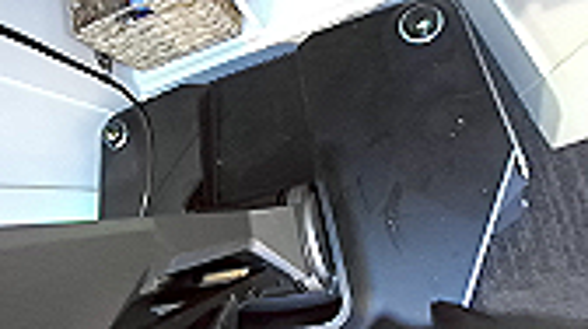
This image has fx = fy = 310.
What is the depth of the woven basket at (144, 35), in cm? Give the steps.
True size ~ 32.5 cm
Opposite edges: (78, 35), (232, 35)
Size in the image = 232 - 78 = 154 px
Distance = focal length * true size / size in the image = 310 * 32.5 / 154 = 65.4 cm
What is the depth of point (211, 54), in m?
0.755
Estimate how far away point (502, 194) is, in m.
0.345
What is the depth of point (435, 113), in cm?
39.0
